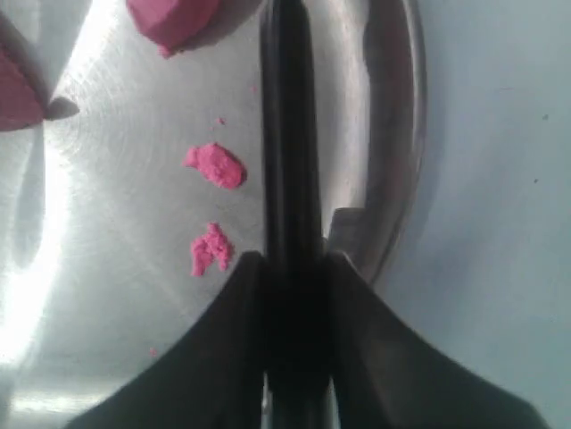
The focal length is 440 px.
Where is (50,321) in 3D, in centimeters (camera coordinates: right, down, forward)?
(-9.4, 5.1, 17.9)

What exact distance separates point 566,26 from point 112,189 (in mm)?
171

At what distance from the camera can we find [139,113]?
165 mm

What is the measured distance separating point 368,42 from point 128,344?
14.7 cm

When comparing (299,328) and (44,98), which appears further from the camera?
(44,98)

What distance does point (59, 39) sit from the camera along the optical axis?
6.49 inches

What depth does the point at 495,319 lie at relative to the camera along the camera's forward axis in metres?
0.163

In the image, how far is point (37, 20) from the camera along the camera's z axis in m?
0.165

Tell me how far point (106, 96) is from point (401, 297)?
0.134 meters

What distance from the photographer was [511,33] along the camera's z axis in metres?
0.152

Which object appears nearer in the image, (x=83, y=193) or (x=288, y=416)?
(x=288, y=416)

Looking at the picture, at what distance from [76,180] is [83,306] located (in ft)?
0.164

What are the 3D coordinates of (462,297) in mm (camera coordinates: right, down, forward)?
(66, 38, 164)

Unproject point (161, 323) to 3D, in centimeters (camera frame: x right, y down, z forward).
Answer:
(-4.8, 5.0, 17.4)

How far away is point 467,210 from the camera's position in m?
0.160

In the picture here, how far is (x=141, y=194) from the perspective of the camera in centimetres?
16.8

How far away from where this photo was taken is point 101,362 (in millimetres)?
178

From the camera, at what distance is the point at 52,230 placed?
0.173 metres

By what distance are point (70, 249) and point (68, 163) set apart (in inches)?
1.34

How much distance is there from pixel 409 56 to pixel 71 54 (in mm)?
123

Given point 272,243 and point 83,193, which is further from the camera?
point 83,193
